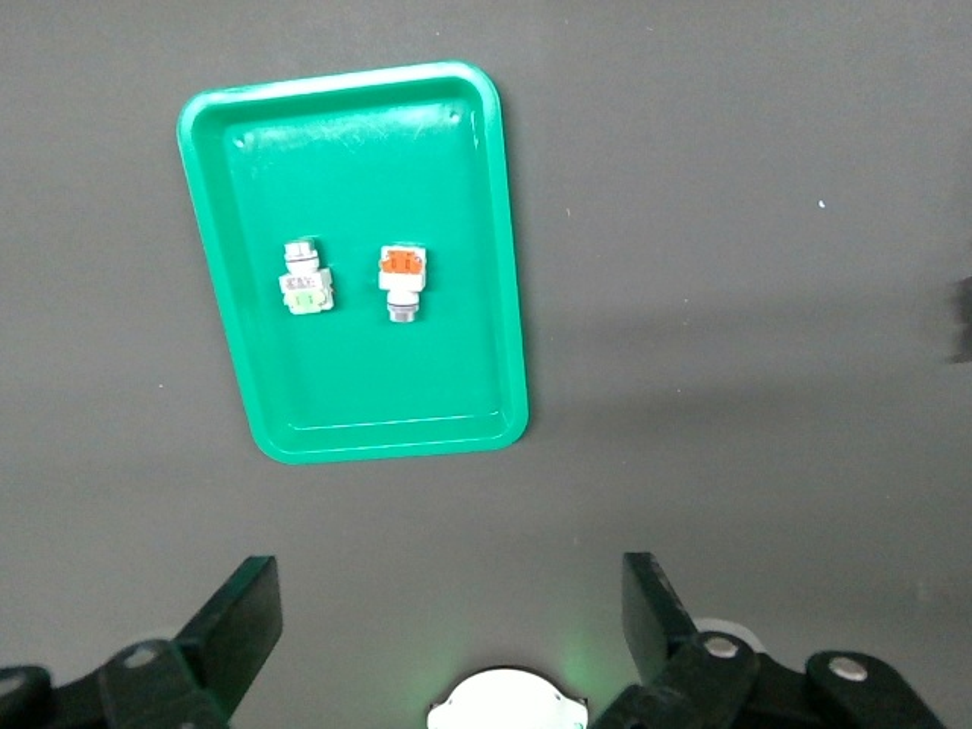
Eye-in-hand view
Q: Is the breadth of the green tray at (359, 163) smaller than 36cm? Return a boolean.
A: true
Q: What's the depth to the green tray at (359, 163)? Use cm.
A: approximately 50.1cm
